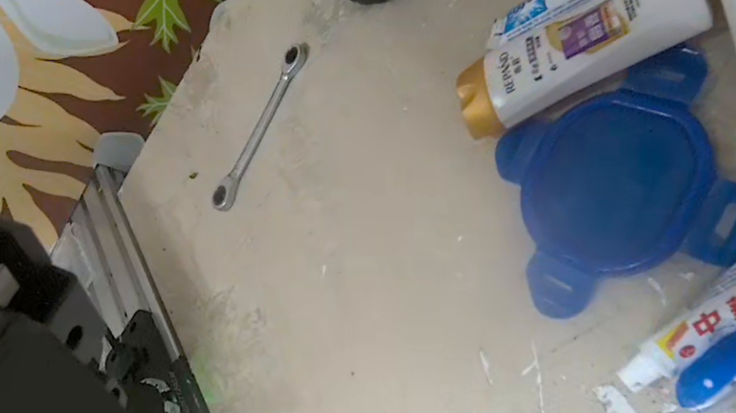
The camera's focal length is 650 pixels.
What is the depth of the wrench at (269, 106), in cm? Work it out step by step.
Actual span: about 14.2 cm
Endpoints: (217, 209), (302, 43)
Span in pixels = sqrt((302 - 217)^2 + (209 - 43)^2) = 186 px
Depth = focal length * actual span / span in pixels = 650 * 14.2 / 186 = 49.6 cm
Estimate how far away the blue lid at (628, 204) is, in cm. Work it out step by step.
Actual span: about 8.5 cm
Endpoints: (585, 101), (655, 265)
Span in pixels = sqrt((655 - 585)^2 + (265 - 101)^2) = 178 px
Depth = focal length * actual span / span in pixels = 650 * 8.5 / 178 = 31.0 cm
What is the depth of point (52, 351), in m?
0.133
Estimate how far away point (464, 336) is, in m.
0.354
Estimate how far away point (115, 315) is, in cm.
62.5
